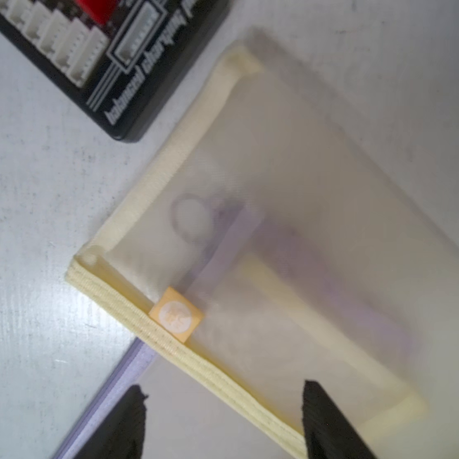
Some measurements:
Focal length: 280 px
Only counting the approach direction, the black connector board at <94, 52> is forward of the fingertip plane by 6.4 cm.
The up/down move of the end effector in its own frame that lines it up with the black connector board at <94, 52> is 10.2 cm up.
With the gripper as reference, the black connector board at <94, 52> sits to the left.
